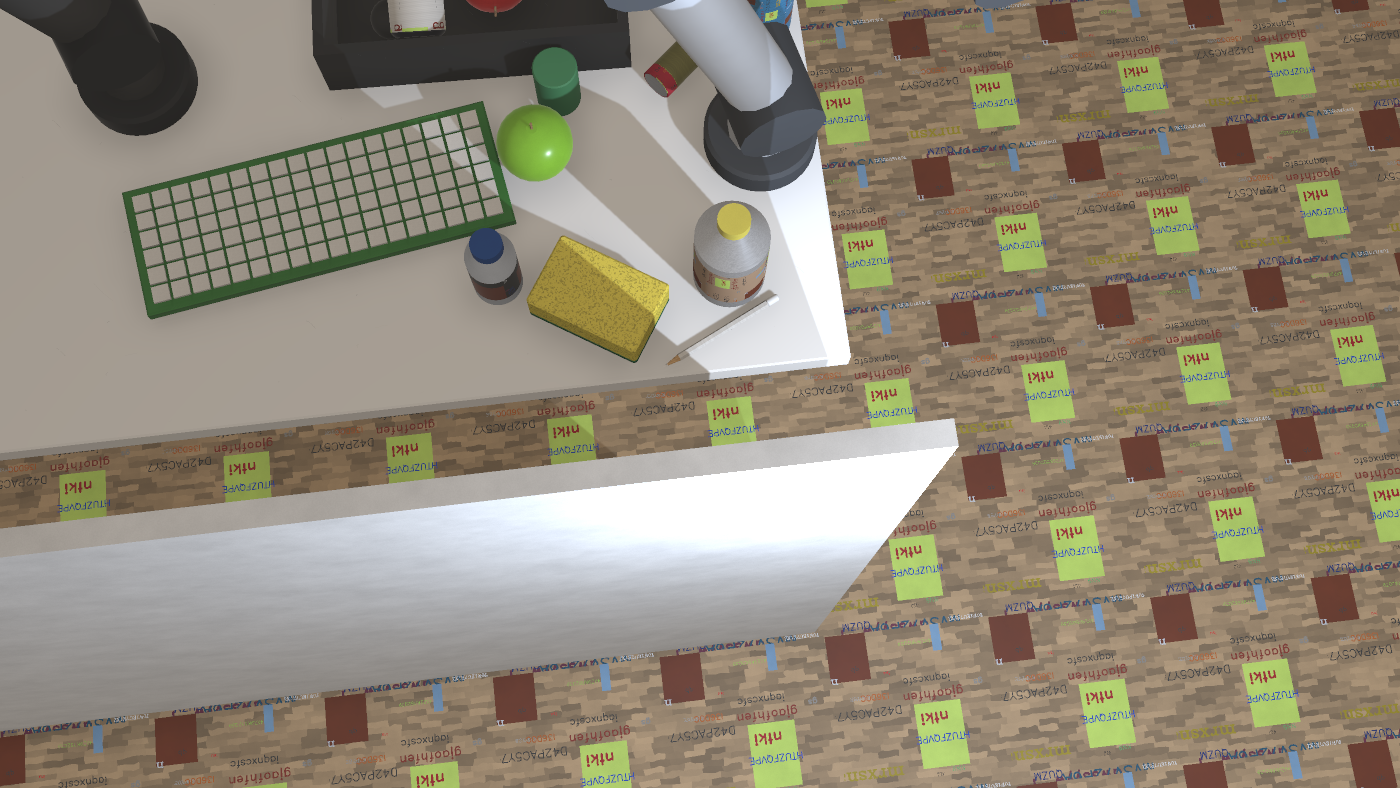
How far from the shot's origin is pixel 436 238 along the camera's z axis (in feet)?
4.96

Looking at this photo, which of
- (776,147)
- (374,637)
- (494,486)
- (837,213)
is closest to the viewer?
(494,486)

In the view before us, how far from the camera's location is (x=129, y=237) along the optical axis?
4.998 feet

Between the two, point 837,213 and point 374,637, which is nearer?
point 374,637

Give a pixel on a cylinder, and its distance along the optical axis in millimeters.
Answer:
[557, 80], 1501 millimeters

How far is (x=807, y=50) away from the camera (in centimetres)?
247.9

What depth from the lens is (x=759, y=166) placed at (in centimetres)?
151.4

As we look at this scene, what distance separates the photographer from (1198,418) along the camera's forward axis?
2335 mm

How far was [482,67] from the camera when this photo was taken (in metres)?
1.55

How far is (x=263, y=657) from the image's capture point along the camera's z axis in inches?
69.41

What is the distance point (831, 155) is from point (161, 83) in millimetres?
1162

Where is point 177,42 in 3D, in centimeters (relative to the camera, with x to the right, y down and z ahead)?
(-50.9, -34.3, 153.9)

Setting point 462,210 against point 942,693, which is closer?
point 462,210

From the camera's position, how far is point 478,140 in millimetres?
1536

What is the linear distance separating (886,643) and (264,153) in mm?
1145

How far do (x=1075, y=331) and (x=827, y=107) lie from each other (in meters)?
0.51

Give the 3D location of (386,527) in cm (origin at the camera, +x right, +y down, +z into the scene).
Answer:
(-22.5, 9.6, 113.3)

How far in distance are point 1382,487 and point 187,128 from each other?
68.14 inches
